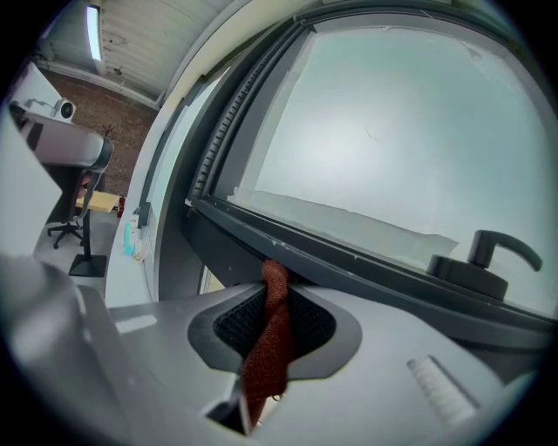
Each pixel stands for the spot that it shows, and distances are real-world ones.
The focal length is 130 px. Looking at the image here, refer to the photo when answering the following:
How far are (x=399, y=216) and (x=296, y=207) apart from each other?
0.138m

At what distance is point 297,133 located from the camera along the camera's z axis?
216mm

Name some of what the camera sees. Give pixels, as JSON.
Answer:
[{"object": "cloth", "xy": [268, 344]}]

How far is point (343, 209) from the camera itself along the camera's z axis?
15.9 cm

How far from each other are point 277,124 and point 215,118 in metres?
0.132

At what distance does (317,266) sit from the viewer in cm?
8.6

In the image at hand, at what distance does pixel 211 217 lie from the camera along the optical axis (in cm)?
16.4

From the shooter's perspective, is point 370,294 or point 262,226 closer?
point 370,294

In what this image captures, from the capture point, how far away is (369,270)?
0.272 ft

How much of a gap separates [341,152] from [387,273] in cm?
16.5

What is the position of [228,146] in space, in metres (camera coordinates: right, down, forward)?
(-0.097, -0.142, 0.232)

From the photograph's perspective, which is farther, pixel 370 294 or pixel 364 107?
pixel 364 107

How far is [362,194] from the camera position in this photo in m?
0.148

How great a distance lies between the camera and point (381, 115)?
138 millimetres

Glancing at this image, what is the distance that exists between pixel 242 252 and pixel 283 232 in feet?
0.183

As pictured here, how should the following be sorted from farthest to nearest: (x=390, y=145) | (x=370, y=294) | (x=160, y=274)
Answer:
(x=160, y=274), (x=390, y=145), (x=370, y=294)

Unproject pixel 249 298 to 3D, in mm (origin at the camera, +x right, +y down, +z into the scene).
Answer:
(-17, 49, 72)

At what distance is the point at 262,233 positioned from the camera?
0.400 ft
